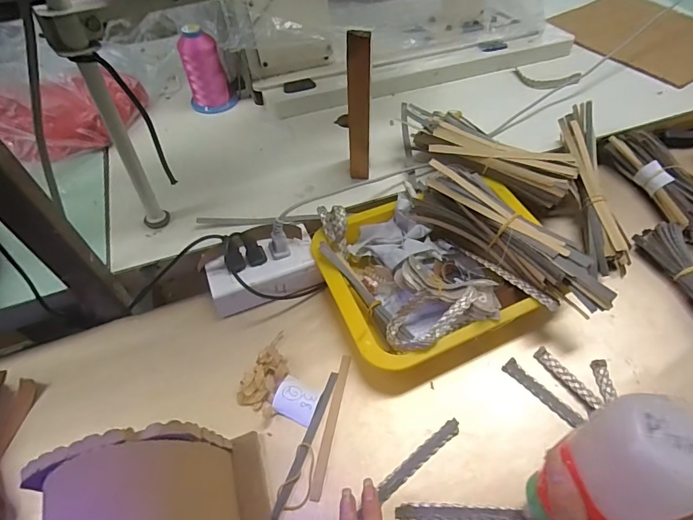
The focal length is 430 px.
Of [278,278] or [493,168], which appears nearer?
[278,278]

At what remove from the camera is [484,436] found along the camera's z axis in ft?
1.26

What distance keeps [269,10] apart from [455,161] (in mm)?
333

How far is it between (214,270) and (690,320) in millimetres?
522

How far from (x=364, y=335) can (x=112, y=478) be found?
0.22 m

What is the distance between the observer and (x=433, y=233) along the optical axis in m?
0.51

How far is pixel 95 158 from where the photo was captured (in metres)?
0.58

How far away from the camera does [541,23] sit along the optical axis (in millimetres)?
727

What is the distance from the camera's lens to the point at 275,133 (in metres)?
0.62

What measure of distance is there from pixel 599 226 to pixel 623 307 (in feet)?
0.32

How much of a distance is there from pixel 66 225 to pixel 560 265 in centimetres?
46.4

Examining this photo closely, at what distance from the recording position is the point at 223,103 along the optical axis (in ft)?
2.19

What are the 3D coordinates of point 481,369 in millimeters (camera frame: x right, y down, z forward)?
(136, 110, 424)

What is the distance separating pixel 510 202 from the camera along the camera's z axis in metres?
0.52

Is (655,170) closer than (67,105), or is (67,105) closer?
(655,170)

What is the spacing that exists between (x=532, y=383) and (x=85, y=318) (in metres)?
0.47

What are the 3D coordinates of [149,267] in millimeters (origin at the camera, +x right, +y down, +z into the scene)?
(-217, 8, 497)

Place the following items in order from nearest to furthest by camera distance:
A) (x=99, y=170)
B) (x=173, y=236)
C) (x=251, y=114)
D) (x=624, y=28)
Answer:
(x=173, y=236), (x=99, y=170), (x=251, y=114), (x=624, y=28)

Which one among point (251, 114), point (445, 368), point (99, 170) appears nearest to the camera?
point (445, 368)

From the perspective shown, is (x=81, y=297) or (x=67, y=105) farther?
(x=67, y=105)

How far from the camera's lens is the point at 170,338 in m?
0.47

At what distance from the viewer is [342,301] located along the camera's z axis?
1.443ft

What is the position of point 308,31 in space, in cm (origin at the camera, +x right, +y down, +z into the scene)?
(-5.0, -31.0, 58.9)
